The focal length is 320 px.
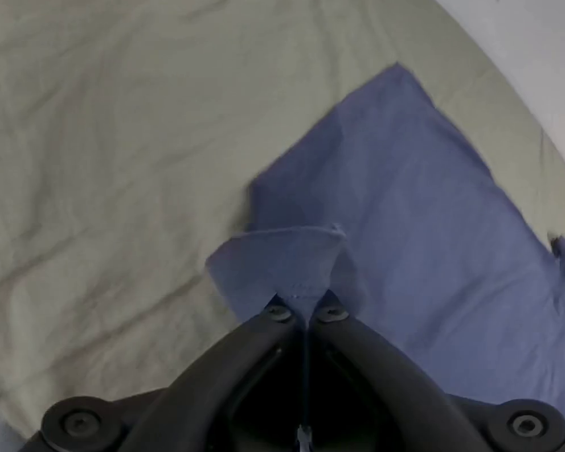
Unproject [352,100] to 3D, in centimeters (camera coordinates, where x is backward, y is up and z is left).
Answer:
(-32.0, 13.3, -7.5)

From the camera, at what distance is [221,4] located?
0.908 ft

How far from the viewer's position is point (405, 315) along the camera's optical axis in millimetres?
257

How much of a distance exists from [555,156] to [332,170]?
3.213ft

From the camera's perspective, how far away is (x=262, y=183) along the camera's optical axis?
9.23 inches

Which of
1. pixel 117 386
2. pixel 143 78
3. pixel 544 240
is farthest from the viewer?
pixel 544 240

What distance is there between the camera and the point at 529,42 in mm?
689

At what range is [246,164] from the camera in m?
0.23

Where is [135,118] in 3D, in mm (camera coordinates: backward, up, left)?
(-200, 69, 103)

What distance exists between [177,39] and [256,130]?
0.360ft

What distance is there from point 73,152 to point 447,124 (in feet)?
1.48

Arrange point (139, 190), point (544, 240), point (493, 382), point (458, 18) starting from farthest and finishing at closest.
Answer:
point (458, 18)
point (544, 240)
point (493, 382)
point (139, 190)

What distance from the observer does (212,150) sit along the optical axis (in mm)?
223

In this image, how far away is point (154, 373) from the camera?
16.4 cm

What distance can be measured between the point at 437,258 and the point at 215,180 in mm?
227

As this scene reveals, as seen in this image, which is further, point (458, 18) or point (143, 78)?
point (458, 18)

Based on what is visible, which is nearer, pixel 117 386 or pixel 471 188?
pixel 117 386

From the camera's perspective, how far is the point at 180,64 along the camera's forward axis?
0.23 m

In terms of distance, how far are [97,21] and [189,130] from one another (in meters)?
0.13

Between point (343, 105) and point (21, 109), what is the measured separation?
11.25 inches

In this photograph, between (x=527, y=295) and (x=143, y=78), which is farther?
(x=527, y=295)

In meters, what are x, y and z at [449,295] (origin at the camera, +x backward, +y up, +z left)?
(-0.291, -0.076, -0.162)

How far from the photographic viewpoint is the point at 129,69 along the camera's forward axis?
0.21 m
